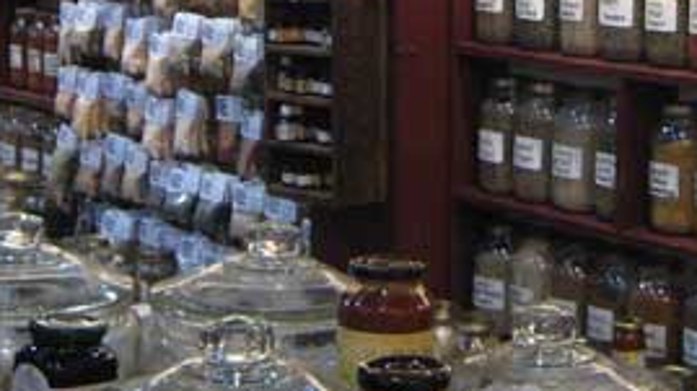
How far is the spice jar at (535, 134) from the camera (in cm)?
488.7
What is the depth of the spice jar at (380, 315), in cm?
199.9
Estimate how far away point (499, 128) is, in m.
4.984
